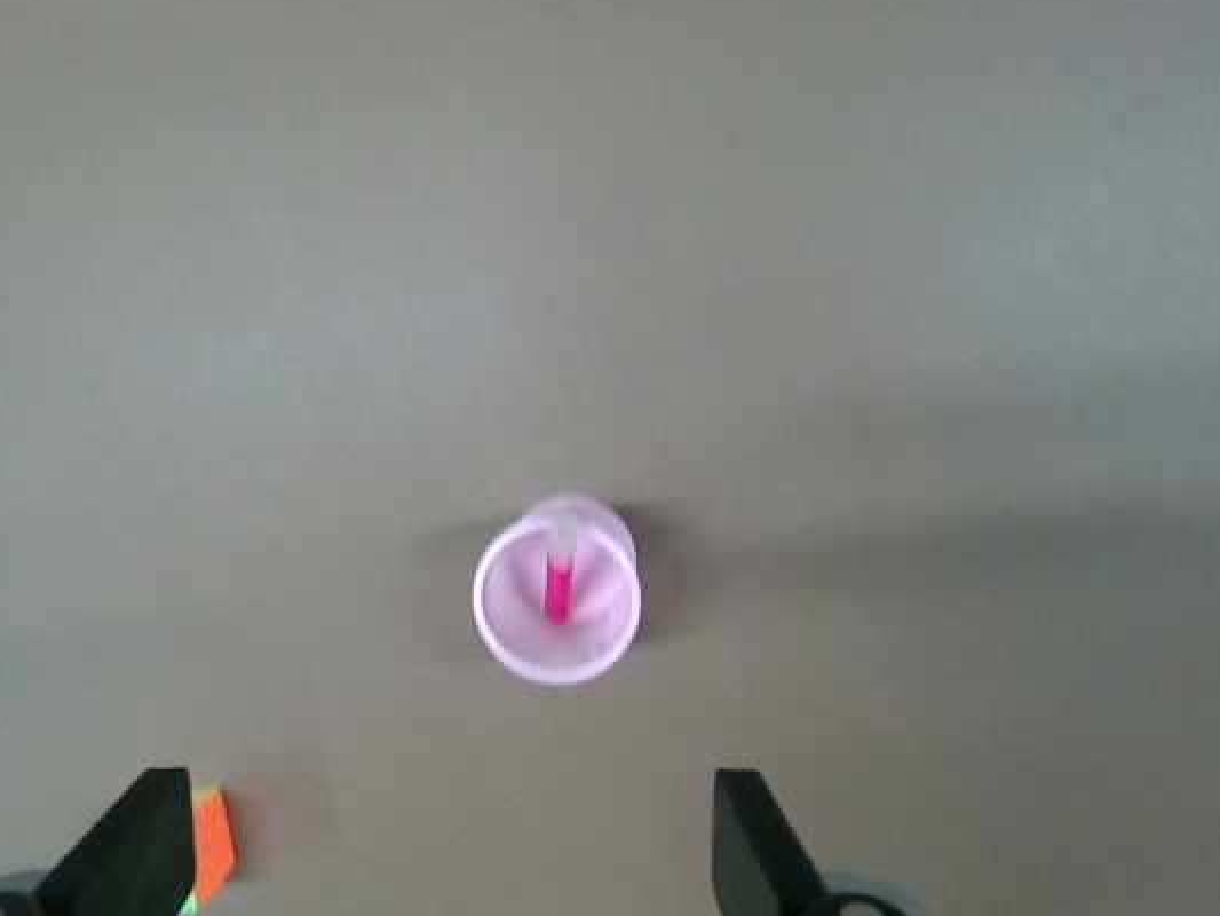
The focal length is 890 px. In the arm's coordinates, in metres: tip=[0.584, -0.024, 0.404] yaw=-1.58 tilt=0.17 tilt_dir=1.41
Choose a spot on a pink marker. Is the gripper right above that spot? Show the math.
Pink marker: pixel (561, 530)
Where the gripper would land: (602, 546)
Error right in the image ≈ -0.014 m
Error up in the image ≈ 0.022 m
Image right, in the arm's axes = (cos(yaw), sin(yaw)) = (cos(-1.58), sin(-1.58)) = (-0.009, -1.000)
Image up, in the arm's axes = (-sin(yaw), cos(yaw)) = (1.000, -0.009)
Move = error right · image right + error up · image up = -0.014 · (-0.009, -1.000) + 0.022 · (1.000, -0.009) = (0.022, 0.014) m
New position = tip + move = (0.584, -0.024) + (0.022, 0.014) = (0.606, -0.010) m
Length of the move = √(0.022² + 0.014²) = 0.026 m
Lined up (within 0.02 m)? 0.026 ≥ 0.02, so no
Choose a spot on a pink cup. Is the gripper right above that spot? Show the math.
Pink cup: pixel (545, 651)
Where the gripper would land: (602, 546)
Error right in the image ≈ -0.030 m
Error up in the image ≈ -0.054 m
Image right, in the arm's axes = (cos(yaw), sin(yaw)) = (cos(-1.58), sin(-1.58)) = (-0.009, -1.000)
Image up, in the arm's axes = (-sin(yaw), cos(yaw)) = (1.000, -0.009)
Move = error right · image right + error up · image up = -0.030 · (-0.009, -1.000) + (-0.054) · (1.000, -0.009) = (-0.054, 0.030) m
New position = tip + move = (0.584, -0.024) + (-0.054, 0.030) = (0.530, 0.006) m
Length of the move = √((-0.054)² + 0.030²) = 0.062 m
Lined up (within 0.02 m)? 0.062 ≥ 0.02, so no
